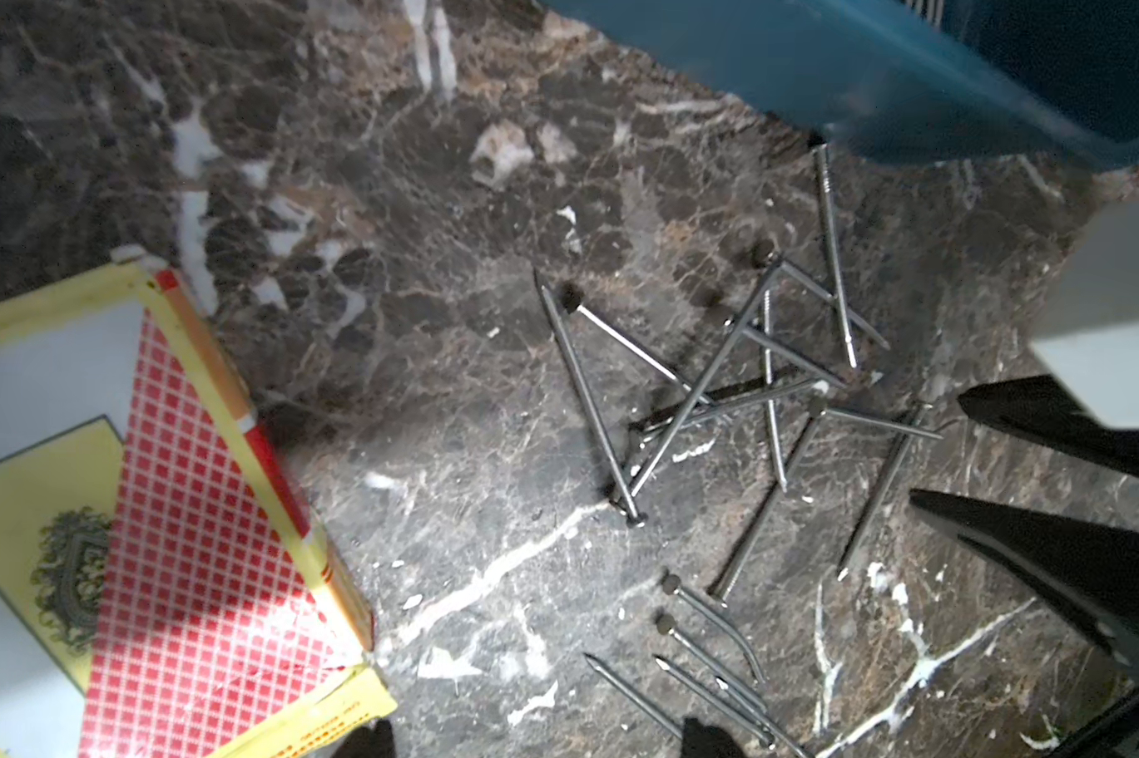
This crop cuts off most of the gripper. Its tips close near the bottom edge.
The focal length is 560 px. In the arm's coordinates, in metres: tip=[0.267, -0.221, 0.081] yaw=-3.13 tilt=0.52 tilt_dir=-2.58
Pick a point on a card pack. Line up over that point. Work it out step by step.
Card pack: at (57, 554)
Spot straight below the gripper: (435, 583)
Offset right in the image ≈ -0.074 m
Offset up in the image ≈ 0.029 m
Image right, in the arm's axes = (cos(yaw), sin(yaw)) = (cos(-3.13), sin(-3.13)) = (-1.000, -0.012)
Image up, in the arm's axes = (-sin(yaw), cos(yaw)) = (0.012, -1.000)
Move = offset right × image right + offset up × image up = -0.074 × (-1.000, -0.012) + 0.029 × (0.012, -1.000) = (0.074, -0.028) m
Target = tip + move = (0.267, -0.221) + (0.074, -0.028) = (0.341, -0.249) m
Distance to move = √(0.074² + (-0.028)²) = 0.079 m
Lined up already (within 0.02 m)? 0.079 ≥ 0.02, so no
